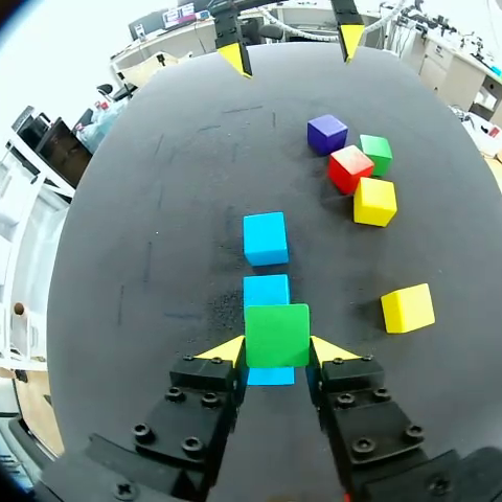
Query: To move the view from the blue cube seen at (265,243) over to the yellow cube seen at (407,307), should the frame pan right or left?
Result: right
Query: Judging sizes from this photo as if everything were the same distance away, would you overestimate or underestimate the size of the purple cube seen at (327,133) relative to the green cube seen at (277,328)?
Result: underestimate
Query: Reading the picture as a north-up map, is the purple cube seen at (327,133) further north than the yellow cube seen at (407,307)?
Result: yes
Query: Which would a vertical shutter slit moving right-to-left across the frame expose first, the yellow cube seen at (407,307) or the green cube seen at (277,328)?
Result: the yellow cube
